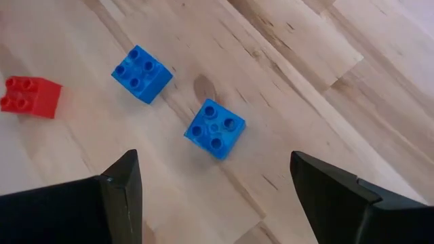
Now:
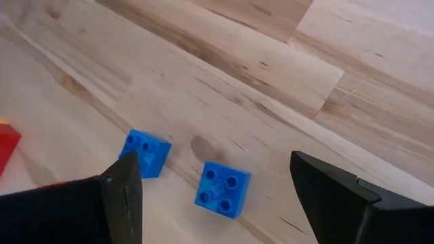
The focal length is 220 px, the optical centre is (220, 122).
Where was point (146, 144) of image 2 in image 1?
[149, 63]
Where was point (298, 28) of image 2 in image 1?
[334, 4]
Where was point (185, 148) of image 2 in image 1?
[187, 84]
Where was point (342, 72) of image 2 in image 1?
[362, 57]
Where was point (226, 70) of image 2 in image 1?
[252, 21]
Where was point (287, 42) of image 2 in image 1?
[320, 13]
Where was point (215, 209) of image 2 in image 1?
[204, 145]
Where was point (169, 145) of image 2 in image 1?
[171, 76]
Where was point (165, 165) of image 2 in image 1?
[161, 95]
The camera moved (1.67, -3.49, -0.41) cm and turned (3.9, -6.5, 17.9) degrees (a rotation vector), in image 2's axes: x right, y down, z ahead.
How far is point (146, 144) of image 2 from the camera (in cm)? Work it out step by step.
Match in image 1: (149, 63)
Lens distortion: small
With the camera's turn undone = (149, 63) rotated by (-3.9, 6.5, -17.9) degrees = (164, 100)
Shift in y = 100 - 144 = -44 px
Pixels from centre = 100 - 122 = -22 px
Depth = (focal length × move down - pixels from centre × move ahead) / shift = (220 × (-3.49) - (-22) × (-0.41)) / (-44) = (-767.8 - 9.02) / (-44) = -776.82 / (-44) = 17.7 cm
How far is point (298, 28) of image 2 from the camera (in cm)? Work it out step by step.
Match in image 1: (334, 4)
Lens distortion: small
With the camera's turn undone = (334, 4) rotated by (-3.9, 6.5, -17.9) degrees = (320, -17)
Shift in y = -17 - 28 = -45 px
Pixels from centre = -17 - 122 = -139 px
Depth = (focal length × move down - pixels from centre × move ahead) / shift = (220 × (-3.49) - (-139) × (-0.41)) / (-45) = (-767.8 - 56.99) / (-45) = -824.79 / (-45) = 18.3 cm
